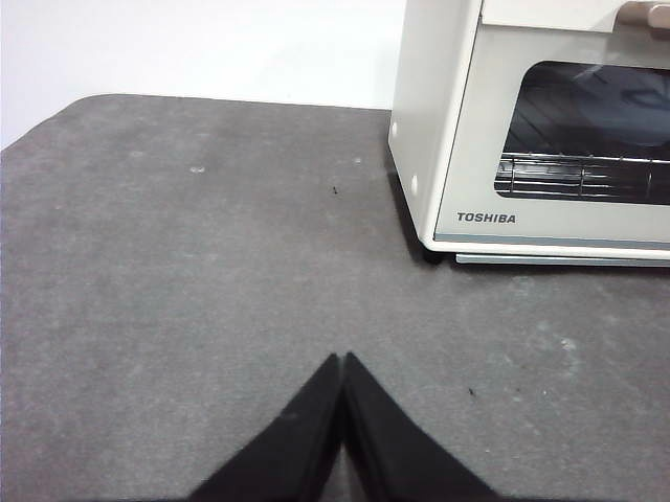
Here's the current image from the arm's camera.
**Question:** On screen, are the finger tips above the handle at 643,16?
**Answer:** No.

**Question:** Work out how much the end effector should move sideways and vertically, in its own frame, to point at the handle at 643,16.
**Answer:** Right 14.9 centimetres; up 9.8 centimetres.

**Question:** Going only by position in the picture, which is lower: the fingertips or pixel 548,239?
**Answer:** The fingertips.

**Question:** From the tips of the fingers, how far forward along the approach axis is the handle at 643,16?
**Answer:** 15.9 centimetres.

